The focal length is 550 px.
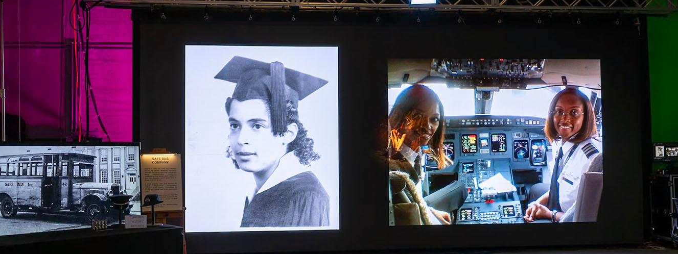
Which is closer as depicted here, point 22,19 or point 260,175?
point 260,175

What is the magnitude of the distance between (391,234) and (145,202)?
349 cm

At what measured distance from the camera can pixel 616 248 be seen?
733 centimetres

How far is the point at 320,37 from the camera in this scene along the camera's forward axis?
23.0 ft

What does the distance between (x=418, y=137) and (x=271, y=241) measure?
7.40 feet

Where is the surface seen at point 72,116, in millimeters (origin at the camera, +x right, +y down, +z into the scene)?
(-3901, -153, 7975)

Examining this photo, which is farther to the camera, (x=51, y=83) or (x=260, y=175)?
(x=51, y=83)

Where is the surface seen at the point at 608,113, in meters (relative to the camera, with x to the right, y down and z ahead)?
(3.60, -0.18, 7.43)

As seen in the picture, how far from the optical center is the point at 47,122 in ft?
26.3

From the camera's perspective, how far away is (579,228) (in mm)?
7305

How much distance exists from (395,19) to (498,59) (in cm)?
146

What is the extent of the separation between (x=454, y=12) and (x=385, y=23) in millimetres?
959

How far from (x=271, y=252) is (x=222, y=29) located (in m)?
2.87

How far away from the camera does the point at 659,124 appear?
311 inches

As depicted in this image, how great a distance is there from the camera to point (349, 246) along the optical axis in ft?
22.7

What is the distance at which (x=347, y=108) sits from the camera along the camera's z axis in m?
6.95

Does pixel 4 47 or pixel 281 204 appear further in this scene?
pixel 4 47

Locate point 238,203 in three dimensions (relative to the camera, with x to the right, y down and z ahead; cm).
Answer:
(-123, 94, 671)

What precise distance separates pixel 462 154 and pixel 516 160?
73 centimetres

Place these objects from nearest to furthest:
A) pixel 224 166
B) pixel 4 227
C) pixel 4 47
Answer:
1. pixel 4 227
2. pixel 224 166
3. pixel 4 47

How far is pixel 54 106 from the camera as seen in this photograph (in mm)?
8032

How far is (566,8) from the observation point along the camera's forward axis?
6891 mm

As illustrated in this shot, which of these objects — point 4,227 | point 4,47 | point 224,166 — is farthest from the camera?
point 4,47
